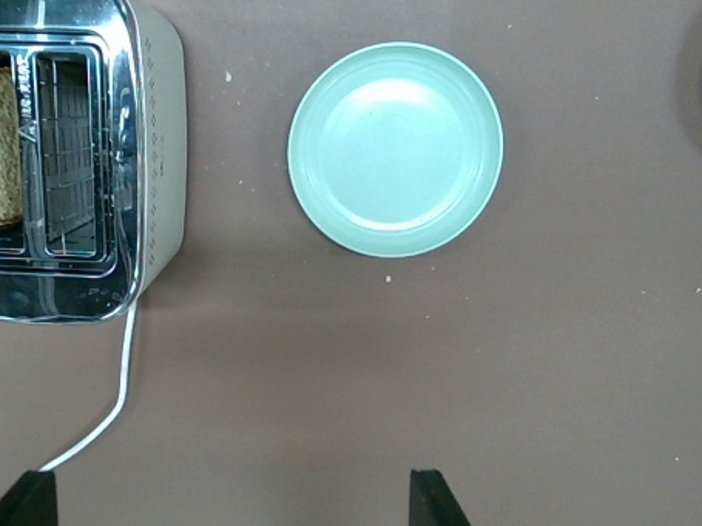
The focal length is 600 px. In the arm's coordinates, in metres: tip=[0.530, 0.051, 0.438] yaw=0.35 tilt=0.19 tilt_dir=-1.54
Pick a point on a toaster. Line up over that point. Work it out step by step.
Toaster: pixel (91, 57)
Where the gripper would land: (289, 199)
Gap right in the picture ≈ -0.124 m
Gap up in the picture ≈ 0.128 m
Picture right, in the arm's axes = (cos(yaw), sin(yaw)) = (cos(0.35), sin(0.35)) = (0.939, 0.343)
Picture up, in the arm's axes = (-sin(yaw), cos(yaw)) = (-0.343, 0.939)
Move = gap right × picture right + gap up × picture up = -0.124 × (0.939, 0.343) + 0.128 × (-0.343, 0.939) = (-0.160, 0.078) m
Goal = tip + move = (0.530, 0.051) + (-0.160, 0.078) = (0.370, 0.129) m
Length of the move = √((-0.160)² + 0.078²) = 0.178 m
Lined up before the move (within 0.02 m)? 0.178 ≥ 0.02, so no
